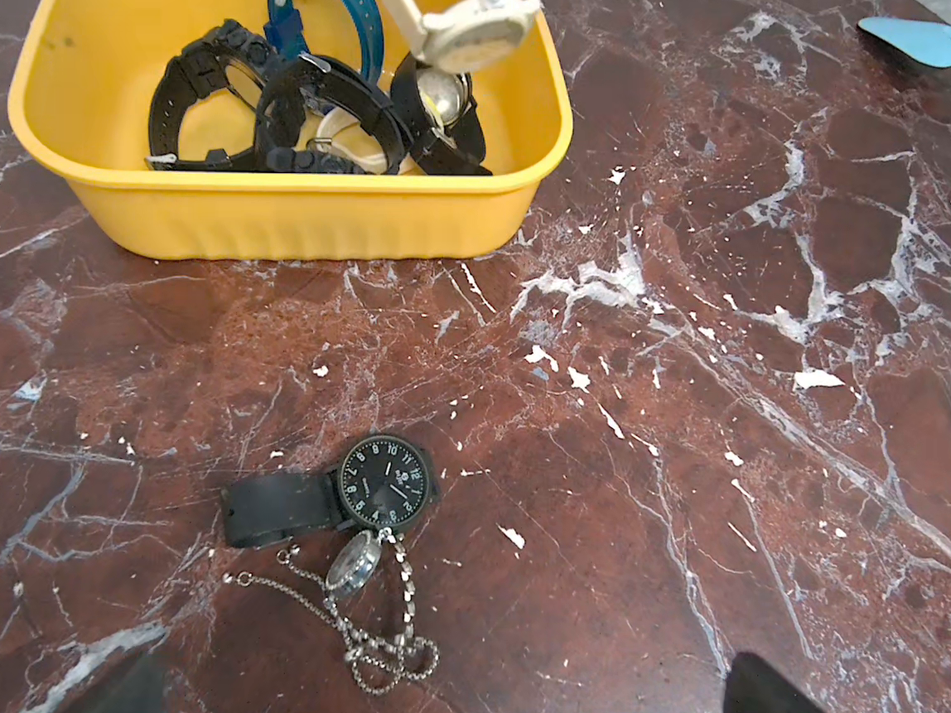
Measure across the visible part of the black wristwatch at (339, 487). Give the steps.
Actual size ≈ 8.5 cm
Edge pixels: (222, 500), (435, 478)
Size in pixels = √((435 - 222)² + (500 - 478)²) = 214 px
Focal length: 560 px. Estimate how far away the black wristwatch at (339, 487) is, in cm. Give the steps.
Distance from the camera = focal length × actual size / size in pixels = 560 × 8.5 / 214 = 22.2 cm
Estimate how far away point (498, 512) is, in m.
0.245
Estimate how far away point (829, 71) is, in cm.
43.4
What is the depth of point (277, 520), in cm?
20.6
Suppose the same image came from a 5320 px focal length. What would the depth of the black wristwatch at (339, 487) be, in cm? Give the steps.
Distance from the camera = focal length × actual size / size in pixels = 5320 × 8.5 / 214 = 211.3 cm
